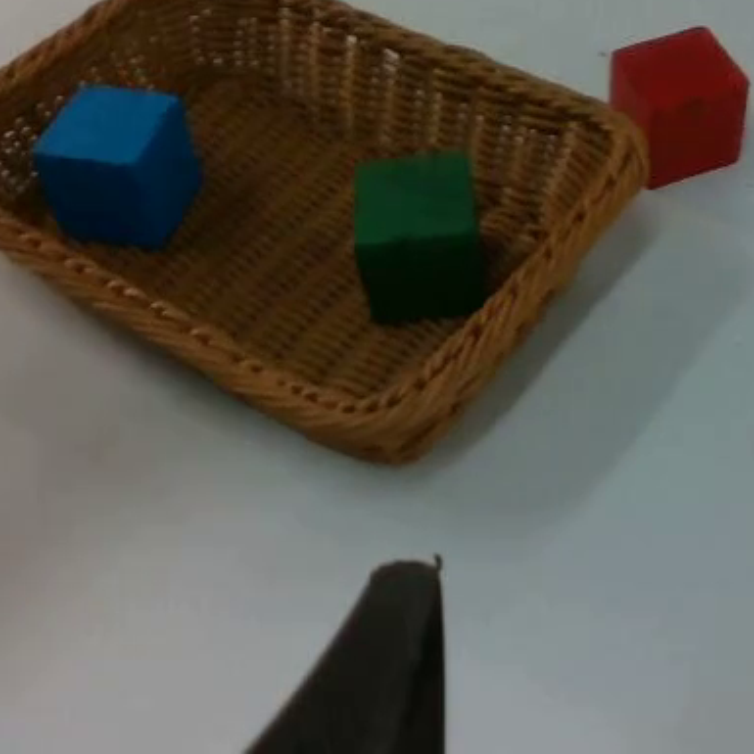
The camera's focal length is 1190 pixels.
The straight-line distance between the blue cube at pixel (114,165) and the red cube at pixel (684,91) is 0.25 m.
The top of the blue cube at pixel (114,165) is 0.06 m above the work surface.
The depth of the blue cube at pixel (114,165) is 0.51 m.
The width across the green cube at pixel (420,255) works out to 0.05 m.
